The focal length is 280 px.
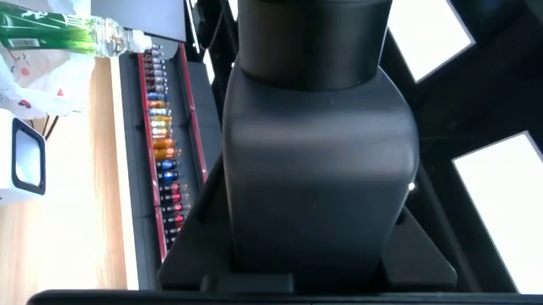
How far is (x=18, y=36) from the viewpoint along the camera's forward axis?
44.2 cm

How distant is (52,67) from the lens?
533 mm

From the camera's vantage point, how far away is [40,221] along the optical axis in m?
0.55

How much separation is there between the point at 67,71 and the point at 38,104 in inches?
5.52

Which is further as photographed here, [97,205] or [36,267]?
[97,205]

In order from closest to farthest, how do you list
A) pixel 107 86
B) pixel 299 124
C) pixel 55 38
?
pixel 299 124
pixel 55 38
pixel 107 86

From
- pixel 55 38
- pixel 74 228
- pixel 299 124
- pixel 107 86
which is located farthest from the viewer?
pixel 107 86

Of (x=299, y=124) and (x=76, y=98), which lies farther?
(x=76, y=98)

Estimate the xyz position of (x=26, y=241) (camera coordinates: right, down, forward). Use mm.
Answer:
(-418, 153, 472)

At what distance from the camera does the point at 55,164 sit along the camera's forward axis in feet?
2.17

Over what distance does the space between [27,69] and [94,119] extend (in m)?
0.26

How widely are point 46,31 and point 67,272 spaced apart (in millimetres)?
474

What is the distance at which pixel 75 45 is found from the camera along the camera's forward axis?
0.50 m

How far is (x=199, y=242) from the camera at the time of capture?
0.07 m

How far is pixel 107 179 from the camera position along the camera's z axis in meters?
0.69

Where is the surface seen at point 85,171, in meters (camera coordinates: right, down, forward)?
(-0.457, 0.048, 0.680)

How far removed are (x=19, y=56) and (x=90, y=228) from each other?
374 mm

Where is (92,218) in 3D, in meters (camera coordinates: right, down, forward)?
(-0.414, 0.154, 0.640)

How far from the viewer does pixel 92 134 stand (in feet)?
2.39

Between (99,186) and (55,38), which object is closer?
(55,38)

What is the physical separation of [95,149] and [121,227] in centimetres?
21.9

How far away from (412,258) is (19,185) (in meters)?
0.39

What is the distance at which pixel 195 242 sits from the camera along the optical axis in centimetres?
7.2
